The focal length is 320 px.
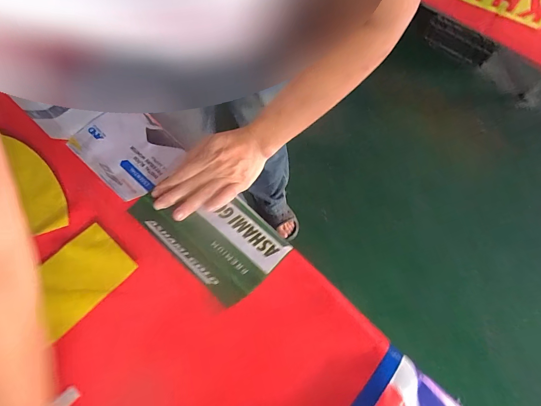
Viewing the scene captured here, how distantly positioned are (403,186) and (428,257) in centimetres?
44.4

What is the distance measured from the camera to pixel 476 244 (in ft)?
5.24

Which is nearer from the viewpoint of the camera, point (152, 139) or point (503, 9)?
point (152, 139)

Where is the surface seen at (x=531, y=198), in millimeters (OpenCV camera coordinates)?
(1133, -20, 1387)

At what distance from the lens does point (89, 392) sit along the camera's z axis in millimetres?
298

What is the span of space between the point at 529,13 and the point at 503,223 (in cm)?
86.1

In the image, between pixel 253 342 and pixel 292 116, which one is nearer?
pixel 253 342

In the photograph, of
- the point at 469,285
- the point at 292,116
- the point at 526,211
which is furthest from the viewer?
the point at 469,285

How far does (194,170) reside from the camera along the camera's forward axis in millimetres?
391

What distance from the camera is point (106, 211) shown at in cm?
38.6

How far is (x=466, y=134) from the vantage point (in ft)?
5.37

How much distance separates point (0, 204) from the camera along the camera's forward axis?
257mm

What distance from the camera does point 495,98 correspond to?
148.0 cm

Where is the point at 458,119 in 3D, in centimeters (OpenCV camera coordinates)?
(97.9, -43.2, 166.2)

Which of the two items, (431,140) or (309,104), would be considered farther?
(431,140)

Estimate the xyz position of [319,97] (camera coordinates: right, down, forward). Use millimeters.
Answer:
(58, -126, 381)

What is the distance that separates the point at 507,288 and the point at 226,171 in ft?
5.12

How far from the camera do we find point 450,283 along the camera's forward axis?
158.1cm

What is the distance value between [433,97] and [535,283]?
1.03m

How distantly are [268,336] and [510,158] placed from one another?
5.306 ft

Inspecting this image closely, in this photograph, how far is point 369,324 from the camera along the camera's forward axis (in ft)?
1.09

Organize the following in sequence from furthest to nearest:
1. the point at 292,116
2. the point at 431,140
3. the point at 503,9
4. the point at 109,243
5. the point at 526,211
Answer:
the point at 431,140
the point at 526,211
the point at 503,9
the point at 292,116
the point at 109,243

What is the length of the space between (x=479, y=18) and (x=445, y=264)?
46.28 inches
